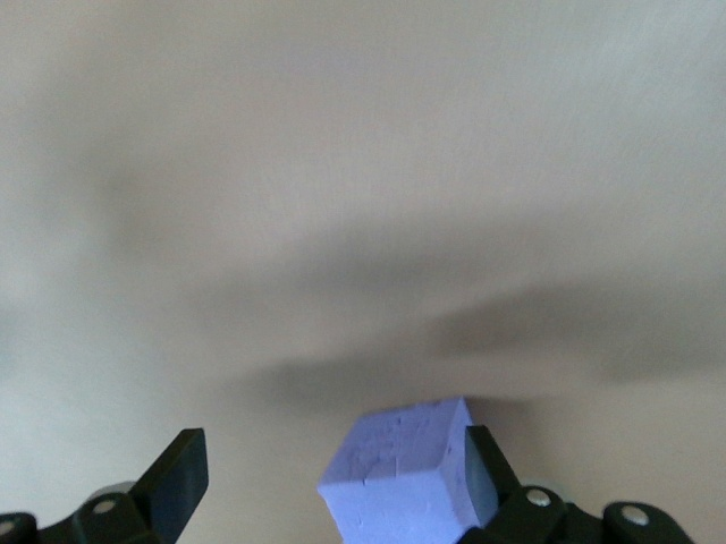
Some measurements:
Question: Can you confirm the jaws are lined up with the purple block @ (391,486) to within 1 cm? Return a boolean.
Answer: False

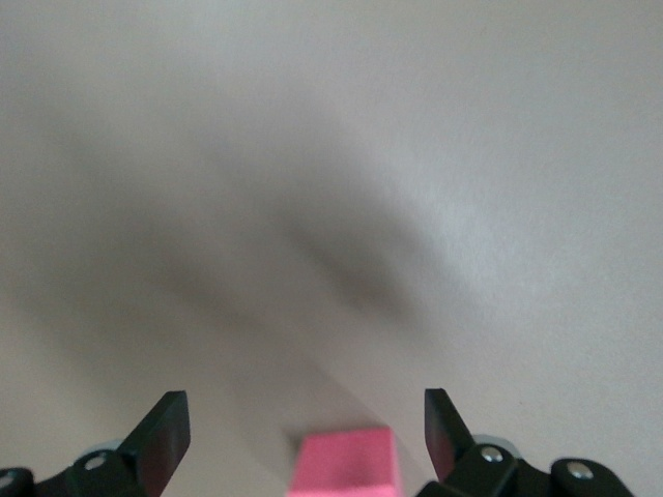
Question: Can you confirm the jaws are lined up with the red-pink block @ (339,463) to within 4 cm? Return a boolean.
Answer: False

